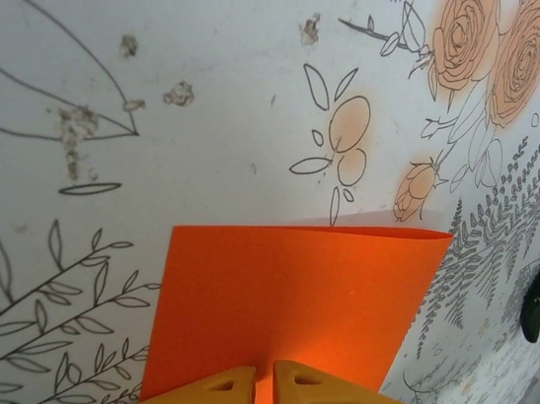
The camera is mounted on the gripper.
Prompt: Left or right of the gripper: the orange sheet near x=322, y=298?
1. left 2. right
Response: 2

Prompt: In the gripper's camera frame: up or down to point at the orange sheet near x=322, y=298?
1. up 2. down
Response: 1

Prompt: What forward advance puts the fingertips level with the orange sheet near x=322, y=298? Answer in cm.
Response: 1.2 centimetres

